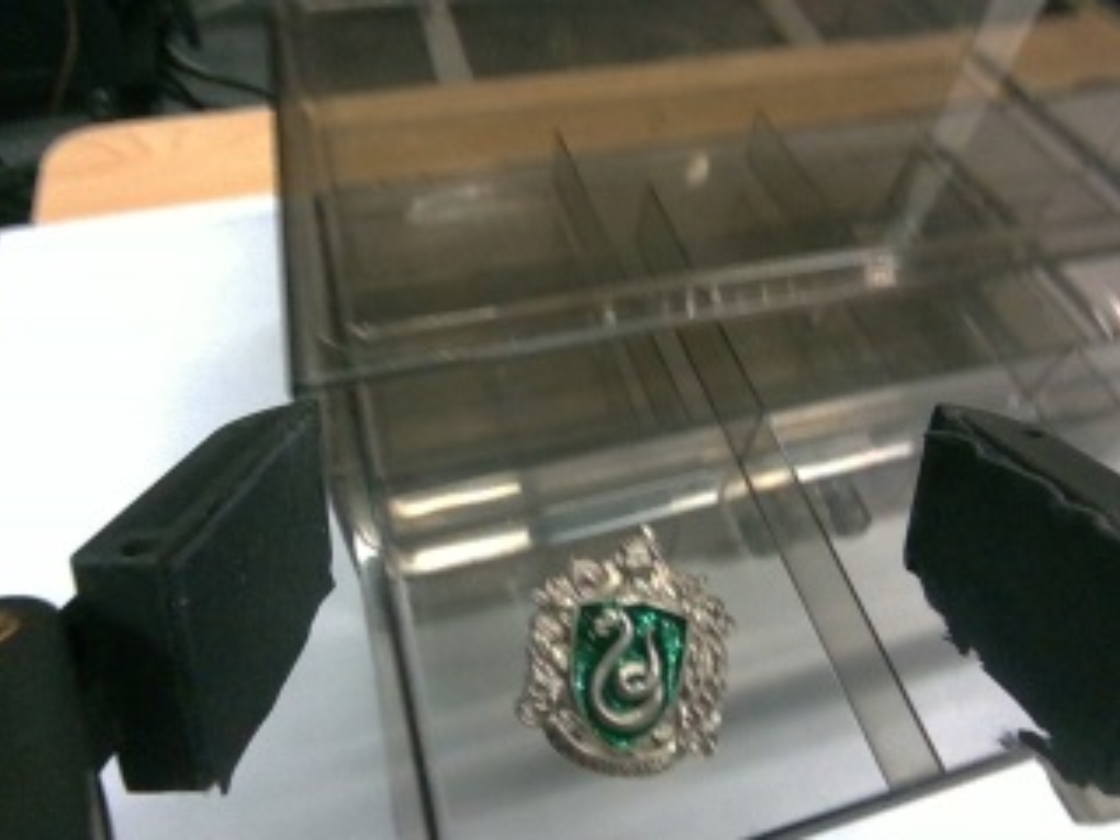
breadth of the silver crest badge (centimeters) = 3
